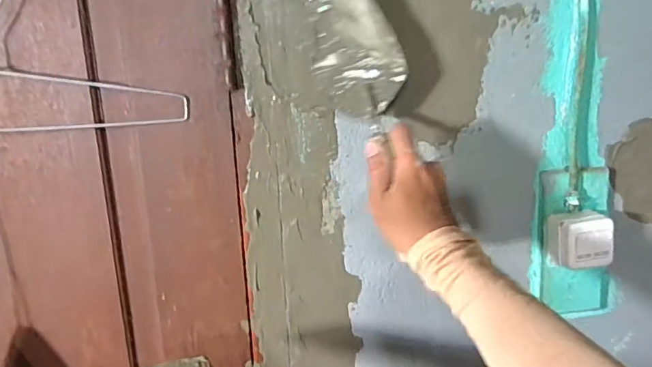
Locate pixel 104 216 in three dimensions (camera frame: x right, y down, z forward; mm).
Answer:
(-254, 38, 569)

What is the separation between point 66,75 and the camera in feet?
1.739

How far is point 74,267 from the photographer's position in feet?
1.896

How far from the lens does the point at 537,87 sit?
0.574 metres

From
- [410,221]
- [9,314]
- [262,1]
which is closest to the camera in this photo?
[410,221]

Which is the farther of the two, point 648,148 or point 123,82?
point 648,148

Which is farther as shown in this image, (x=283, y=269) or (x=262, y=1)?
(x=283, y=269)

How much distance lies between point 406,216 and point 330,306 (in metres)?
0.218

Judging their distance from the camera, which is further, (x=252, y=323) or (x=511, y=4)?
(x=252, y=323)

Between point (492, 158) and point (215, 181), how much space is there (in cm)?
32.5

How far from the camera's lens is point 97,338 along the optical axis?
0.597 m

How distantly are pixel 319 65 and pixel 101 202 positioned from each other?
291 mm

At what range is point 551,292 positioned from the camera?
618mm

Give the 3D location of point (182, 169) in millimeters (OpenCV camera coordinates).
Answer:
(-161, -16, 557)

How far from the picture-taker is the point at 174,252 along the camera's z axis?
57.8 cm

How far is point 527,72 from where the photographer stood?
569mm

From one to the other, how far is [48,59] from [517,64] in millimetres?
514

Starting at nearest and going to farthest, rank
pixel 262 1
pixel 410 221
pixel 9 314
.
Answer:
pixel 410 221 → pixel 262 1 → pixel 9 314

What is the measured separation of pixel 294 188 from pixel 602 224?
351 mm

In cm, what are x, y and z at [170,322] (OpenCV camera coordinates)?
(-18.7, 16.6, 59.5)

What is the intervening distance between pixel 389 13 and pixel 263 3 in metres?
0.137

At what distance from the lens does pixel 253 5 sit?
1.730 ft

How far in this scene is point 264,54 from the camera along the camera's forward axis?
53.9cm
